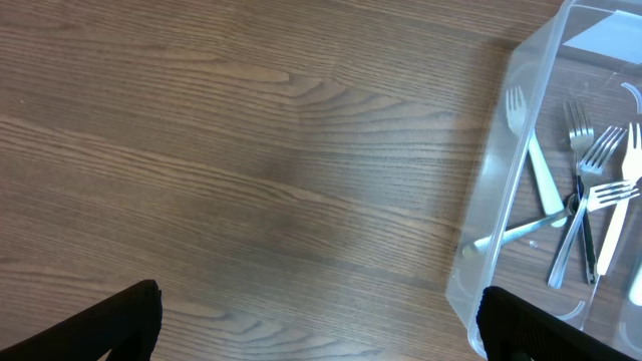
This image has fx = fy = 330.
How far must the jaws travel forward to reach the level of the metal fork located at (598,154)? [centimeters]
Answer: approximately 26.6 centimeters
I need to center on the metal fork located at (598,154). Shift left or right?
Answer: right
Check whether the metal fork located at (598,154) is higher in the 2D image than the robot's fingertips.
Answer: yes
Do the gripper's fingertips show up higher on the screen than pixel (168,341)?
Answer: yes
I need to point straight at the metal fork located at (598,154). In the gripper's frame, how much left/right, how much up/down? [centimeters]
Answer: 30.9 centimeters right / 6.0 centimeters down
